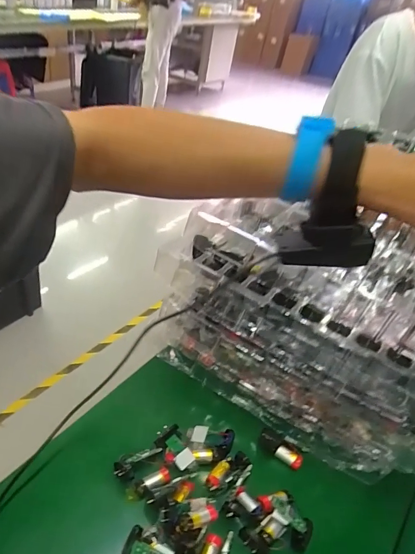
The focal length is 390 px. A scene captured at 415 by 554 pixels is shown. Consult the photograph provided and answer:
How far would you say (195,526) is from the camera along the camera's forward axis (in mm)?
318

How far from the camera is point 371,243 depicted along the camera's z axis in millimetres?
336

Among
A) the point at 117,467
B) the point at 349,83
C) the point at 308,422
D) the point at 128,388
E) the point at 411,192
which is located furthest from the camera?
the point at 349,83

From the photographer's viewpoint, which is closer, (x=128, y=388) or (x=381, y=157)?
(x=381, y=157)

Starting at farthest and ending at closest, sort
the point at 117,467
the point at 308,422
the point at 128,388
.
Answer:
1. the point at 128,388
2. the point at 308,422
3. the point at 117,467

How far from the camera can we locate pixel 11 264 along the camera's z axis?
0.885ft

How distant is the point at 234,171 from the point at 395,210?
0.119 meters

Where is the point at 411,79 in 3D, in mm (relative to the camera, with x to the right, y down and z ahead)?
(537, -502, 1334)

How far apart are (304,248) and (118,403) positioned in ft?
0.961

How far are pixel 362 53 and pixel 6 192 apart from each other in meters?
1.316

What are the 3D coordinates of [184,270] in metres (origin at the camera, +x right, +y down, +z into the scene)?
(-0.030, 0.000, 0.454)

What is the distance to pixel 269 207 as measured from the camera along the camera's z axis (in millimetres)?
505

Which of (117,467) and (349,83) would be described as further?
(349,83)

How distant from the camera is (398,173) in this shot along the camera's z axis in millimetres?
321

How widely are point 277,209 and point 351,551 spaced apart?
43.9cm

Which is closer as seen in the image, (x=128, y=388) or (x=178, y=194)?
(x=178, y=194)

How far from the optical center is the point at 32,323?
161.3 cm

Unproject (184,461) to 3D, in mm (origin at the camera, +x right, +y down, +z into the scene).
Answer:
(-25, 199, 384)

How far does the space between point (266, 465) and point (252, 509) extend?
0.666 ft

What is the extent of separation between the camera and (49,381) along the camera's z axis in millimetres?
1351

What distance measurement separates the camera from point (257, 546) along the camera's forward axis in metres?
0.334

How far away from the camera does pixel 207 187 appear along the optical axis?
35.0 centimetres

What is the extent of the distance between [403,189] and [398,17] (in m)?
1.148
